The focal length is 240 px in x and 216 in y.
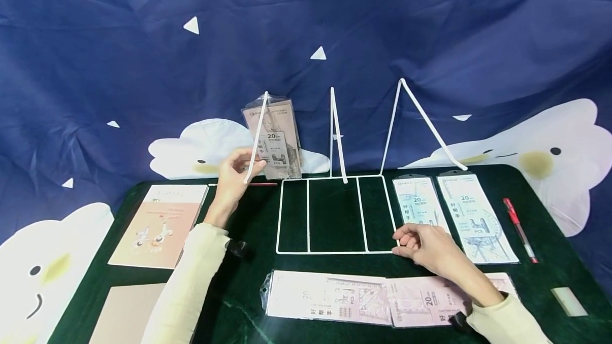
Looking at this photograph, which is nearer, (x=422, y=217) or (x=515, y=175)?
(x=422, y=217)

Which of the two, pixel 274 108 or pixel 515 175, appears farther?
pixel 515 175

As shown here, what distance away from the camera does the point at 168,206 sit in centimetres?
63.5

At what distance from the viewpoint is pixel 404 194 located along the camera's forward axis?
1.891ft

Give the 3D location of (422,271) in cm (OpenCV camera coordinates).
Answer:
(22.4, 21.3, 47.1)

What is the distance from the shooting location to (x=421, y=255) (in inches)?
16.80

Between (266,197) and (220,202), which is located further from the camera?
(266,197)

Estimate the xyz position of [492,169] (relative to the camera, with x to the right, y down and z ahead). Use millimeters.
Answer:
(454, -7, 602)

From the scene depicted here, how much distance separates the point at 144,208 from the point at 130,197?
3.35 inches

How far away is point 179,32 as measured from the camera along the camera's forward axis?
0.32 m

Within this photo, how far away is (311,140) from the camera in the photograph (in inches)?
21.08

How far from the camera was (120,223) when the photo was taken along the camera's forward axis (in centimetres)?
63.4

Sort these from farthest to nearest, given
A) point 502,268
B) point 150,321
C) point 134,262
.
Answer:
point 134,262, point 502,268, point 150,321

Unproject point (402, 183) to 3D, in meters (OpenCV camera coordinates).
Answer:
(0.236, 0.032, 0.600)

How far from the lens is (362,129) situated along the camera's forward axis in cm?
50.3

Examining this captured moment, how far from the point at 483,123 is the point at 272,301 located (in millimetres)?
522

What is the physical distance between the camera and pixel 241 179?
0.48 metres

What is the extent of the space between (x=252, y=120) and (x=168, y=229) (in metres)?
0.39

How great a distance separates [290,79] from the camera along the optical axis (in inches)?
16.01

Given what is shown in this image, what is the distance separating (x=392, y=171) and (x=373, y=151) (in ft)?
0.37

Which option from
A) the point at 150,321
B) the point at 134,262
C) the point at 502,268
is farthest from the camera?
the point at 134,262

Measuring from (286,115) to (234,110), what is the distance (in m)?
0.10

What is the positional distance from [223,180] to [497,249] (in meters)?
0.56
